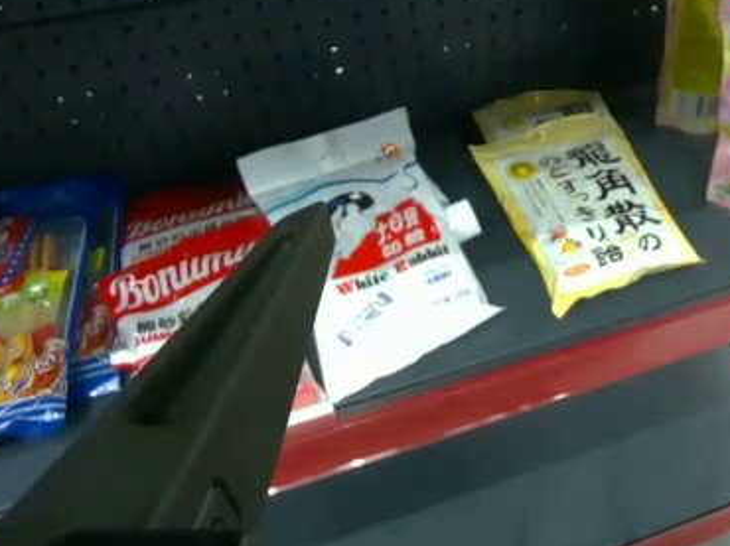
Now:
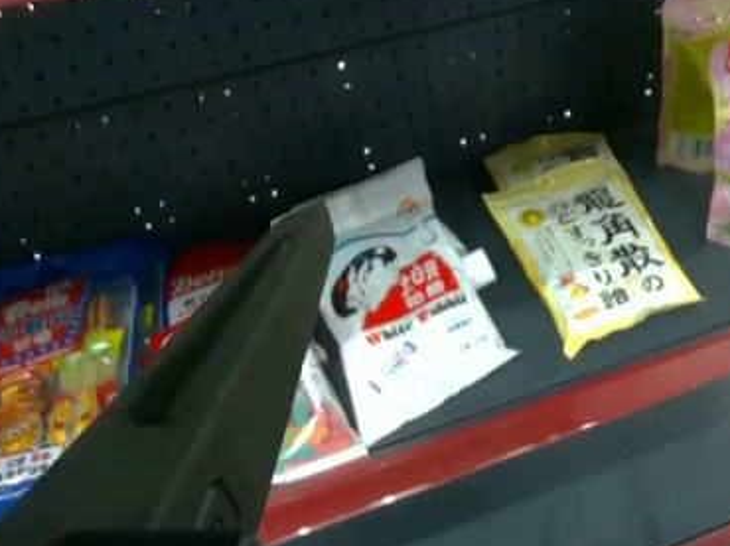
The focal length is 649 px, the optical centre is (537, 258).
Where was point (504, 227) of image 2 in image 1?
[491, 179]
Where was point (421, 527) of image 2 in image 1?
[392, 505]
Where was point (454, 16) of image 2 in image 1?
out of view
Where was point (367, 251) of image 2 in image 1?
[342, 196]
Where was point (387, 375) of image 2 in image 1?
[358, 327]
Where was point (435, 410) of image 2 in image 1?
[409, 368]
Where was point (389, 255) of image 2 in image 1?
[366, 201]
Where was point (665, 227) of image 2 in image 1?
[663, 187]
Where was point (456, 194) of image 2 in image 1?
[441, 145]
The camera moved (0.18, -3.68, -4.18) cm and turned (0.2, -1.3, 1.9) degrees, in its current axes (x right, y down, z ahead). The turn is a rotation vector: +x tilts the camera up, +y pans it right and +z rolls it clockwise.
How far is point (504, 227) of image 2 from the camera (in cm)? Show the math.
Same point in image 1: (491, 179)
Lens distortion: small
Corrected for the turn = (491, 179) rotated by (-0.2, 1.3, -1.9) degrees = (503, 183)
Shift in y = 183 − 227 = -44 px
Pixels from centre = 183 − 258 = -75 px
Depth = (focal length × move down − pixels from centre × move ahead) ÷ shift = (649 × (-3.68) − (-75) × (-4.18)) ÷ (-44) = (-2388.32 − 313.5) ÷ (-44) = -2701.82 ÷ (-44) = 61.4 cm
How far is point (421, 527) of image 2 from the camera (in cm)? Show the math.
Same point in image 1: (392, 505)
Lens distortion: small
Corrected for the turn = (392, 505) rotated by (-0.2, 1.3, -1.9) degrees = (415, 511)
Shift in y = 511 − 527 = -16 px
Pixels from centre = 511 − 258 = 253 px
Depth = (focal length × move down − pixels from centre × move ahead) ÷ shift = (649 × (-3.68) − 253 × (-4.18)) ÷ (-16) = (-2388.32 − (-1057.54)) ÷ (-16) = -1330.78 ÷ (-16) = 83.2 cm
